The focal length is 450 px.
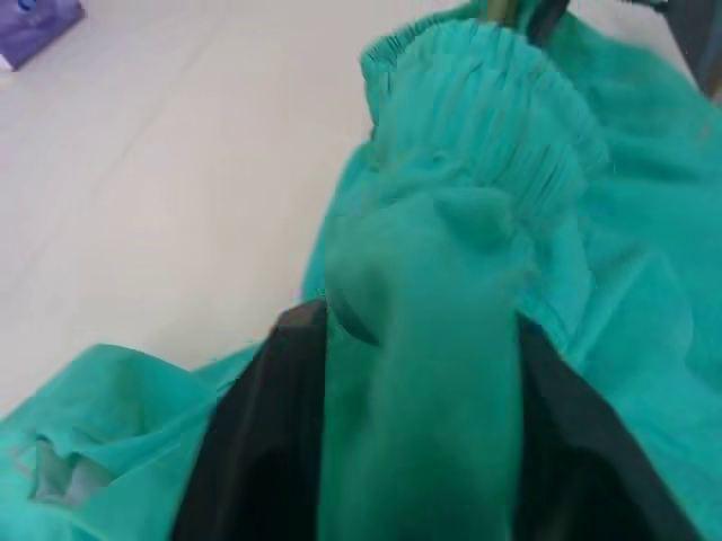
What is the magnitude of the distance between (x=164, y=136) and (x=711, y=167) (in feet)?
1.056

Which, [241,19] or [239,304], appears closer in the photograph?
[239,304]

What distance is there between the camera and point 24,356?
201 millimetres

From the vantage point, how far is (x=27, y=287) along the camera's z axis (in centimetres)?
23.1

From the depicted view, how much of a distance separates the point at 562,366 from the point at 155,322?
18.9cm

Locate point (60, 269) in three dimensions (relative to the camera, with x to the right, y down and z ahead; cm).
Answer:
(-16.3, -0.1, 23.7)

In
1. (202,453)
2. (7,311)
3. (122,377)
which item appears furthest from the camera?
(7,311)

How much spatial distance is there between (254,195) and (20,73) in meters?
0.322

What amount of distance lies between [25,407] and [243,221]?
128 mm

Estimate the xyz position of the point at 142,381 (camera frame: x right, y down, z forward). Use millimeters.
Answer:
(-80, 40, 160)

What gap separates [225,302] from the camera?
208 mm

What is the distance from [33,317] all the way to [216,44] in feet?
0.935

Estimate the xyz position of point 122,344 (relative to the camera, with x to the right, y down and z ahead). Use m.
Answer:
(-0.108, 0.033, 0.199)

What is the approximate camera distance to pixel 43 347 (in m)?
0.204

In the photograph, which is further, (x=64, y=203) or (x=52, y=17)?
(x=52, y=17)

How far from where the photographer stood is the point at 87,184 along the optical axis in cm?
28.2

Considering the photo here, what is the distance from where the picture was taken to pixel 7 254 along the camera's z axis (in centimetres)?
24.9

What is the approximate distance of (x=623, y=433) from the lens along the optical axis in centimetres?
6.3

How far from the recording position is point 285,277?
21.3 centimetres

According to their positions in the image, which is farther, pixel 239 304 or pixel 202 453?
pixel 239 304

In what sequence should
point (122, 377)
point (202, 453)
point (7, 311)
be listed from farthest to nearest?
1. point (7, 311)
2. point (122, 377)
3. point (202, 453)

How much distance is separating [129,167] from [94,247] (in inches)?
2.79

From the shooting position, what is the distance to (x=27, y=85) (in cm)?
38.4
